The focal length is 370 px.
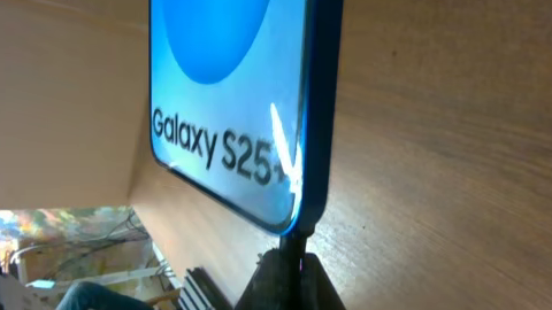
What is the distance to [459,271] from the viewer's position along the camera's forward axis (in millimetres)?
290

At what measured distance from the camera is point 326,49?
6.5cm

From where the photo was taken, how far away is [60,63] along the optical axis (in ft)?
2.267

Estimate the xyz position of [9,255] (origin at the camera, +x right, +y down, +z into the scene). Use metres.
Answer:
(-1.404, 0.528, 2.073)

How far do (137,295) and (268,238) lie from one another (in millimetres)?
2166

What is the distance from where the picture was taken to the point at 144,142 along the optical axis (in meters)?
0.810

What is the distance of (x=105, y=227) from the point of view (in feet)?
7.557

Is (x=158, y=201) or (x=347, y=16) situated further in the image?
(x=158, y=201)

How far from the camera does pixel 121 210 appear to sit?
7.549 feet

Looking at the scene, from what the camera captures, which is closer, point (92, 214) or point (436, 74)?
point (436, 74)

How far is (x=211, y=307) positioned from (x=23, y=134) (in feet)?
1.600

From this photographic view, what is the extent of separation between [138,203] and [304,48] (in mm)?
817

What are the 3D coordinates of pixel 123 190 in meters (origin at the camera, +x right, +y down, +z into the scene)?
(-0.341, 0.077, 0.863)

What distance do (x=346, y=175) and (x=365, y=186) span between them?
2.6 centimetres

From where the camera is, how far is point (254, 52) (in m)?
0.076

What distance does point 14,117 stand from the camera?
0.694 metres

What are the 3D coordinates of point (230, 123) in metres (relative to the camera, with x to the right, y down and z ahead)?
(-0.010, -0.007, 0.085)

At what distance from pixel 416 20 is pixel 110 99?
25.01 inches

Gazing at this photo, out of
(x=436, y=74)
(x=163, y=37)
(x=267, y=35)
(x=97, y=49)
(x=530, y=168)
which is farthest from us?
(x=97, y=49)

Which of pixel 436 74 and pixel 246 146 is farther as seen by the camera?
pixel 436 74

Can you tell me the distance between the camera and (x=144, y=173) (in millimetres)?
802

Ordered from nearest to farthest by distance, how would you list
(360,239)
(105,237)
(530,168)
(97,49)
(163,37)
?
(163,37) < (530,168) < (360,239) < (97,49) < (105,237)
